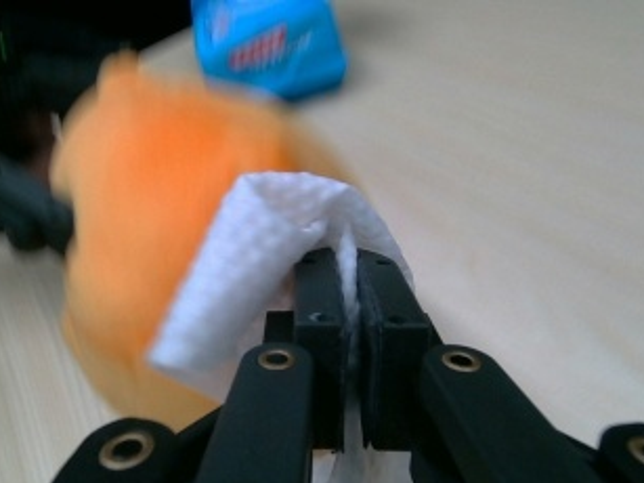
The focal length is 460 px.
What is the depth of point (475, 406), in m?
0.057
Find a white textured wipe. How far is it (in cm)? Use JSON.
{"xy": [244, 280], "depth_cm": 9.2}
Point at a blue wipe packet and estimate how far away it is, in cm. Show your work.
Pixel: (267, 40)
Opposite edges: (198, 50), (342, 50)
Apparent span = 342 − 198 = 144 px
Real span ≈ 11.0 cm
Distance = focal length × real span ÷ apparent span = 460 × 11.0 ÷ 144 = 35.1 cm
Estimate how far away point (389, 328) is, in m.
0.071
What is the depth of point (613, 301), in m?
0.201
